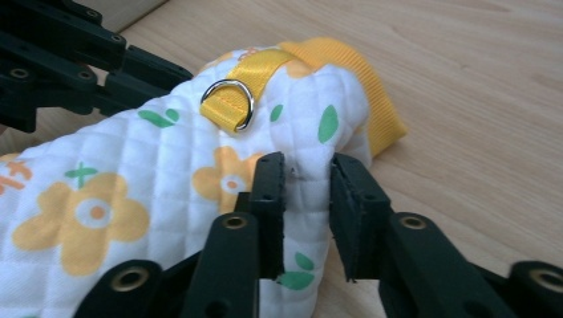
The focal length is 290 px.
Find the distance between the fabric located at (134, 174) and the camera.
93 millimeters
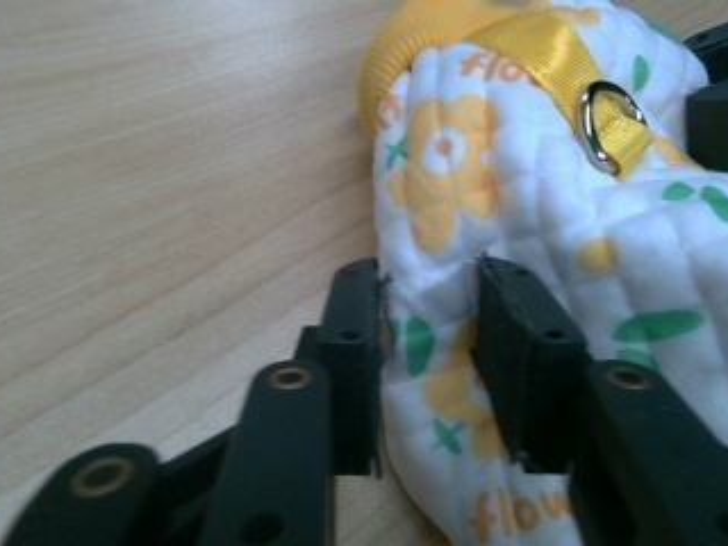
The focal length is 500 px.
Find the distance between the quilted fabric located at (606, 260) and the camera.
87 millimeters
